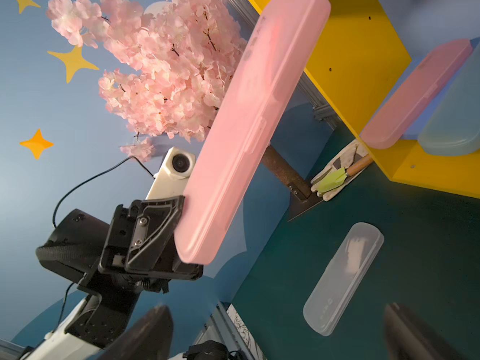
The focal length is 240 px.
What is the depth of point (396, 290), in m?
0.395
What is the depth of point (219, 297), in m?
0.753
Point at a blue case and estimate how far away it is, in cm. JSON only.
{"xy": [460, 125], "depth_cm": 30.2}
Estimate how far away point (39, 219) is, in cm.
57.9
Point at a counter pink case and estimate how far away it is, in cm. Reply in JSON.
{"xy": [397, 114], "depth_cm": 40.7}
